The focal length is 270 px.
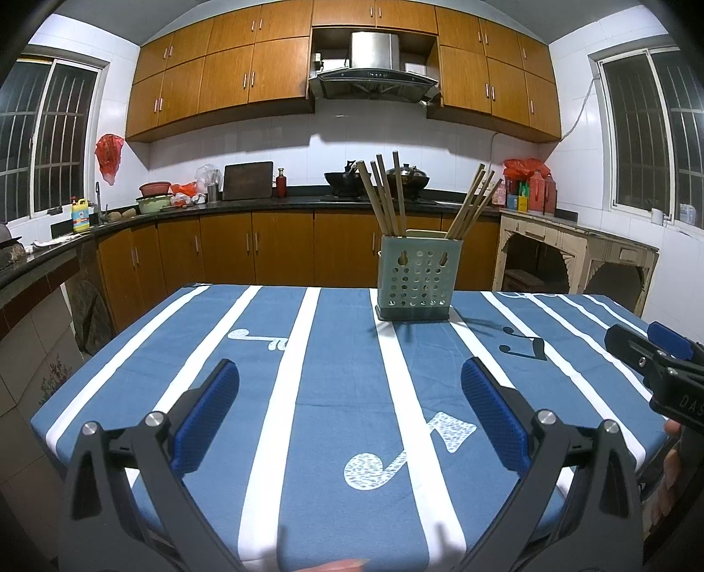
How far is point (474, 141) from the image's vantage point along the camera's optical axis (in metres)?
1.851

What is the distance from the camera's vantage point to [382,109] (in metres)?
1.785

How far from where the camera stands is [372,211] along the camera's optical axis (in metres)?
1.519

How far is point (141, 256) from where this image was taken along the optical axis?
135.8cm

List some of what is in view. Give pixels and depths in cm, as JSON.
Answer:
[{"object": "utensil holder", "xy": [415, 279], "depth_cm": 43.1}]

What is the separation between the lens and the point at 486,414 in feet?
0.283

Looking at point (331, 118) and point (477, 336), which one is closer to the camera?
point (477, 336)

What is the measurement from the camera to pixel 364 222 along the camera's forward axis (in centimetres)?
153.7

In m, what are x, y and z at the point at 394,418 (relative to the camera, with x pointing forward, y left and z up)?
(0.247, -0.044, -0.132)

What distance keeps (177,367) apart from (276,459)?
0.195 meters

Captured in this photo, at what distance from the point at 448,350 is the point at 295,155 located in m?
1.989

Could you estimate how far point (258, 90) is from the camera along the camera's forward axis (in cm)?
139.7

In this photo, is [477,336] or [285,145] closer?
[477,336]

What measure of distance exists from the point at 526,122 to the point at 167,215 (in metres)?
2.697

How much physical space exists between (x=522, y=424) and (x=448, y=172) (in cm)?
224.0

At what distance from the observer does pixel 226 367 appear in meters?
0.103

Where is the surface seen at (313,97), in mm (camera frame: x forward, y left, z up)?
(1630, 280, 1404)

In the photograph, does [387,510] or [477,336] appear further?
[477,336]
